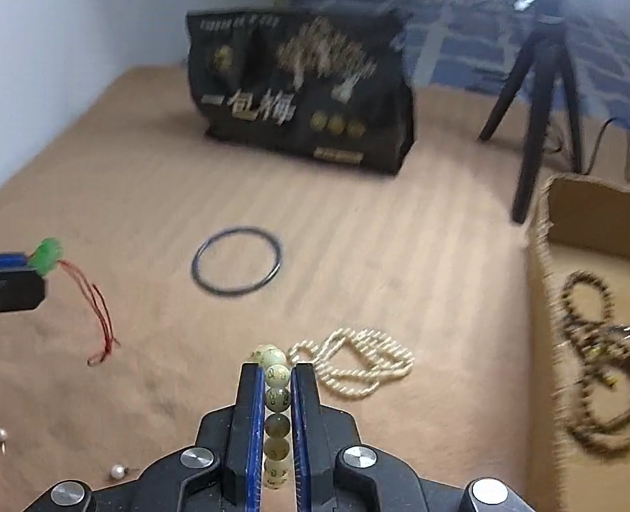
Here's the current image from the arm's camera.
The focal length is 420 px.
> Which is farther from the spot the photo was taken from, point (245, 346) or point (364, 163)?
1) point (364, 163)
2) point (245, 346)
1) point (364, 163)
> closer one? point (578, 469) / point (347, 304)
1) point (347, 304)
2) point (578, 469)
2) point (578, 469)
> I'd like the distance from the camera to point (521, 399).
1) 106 mm
2) 482 mm
3) 227 mm
3) 227 mm
> Is point (188, 218) less than 180 mm out from the lens?
1) No
2) Yes
1) No
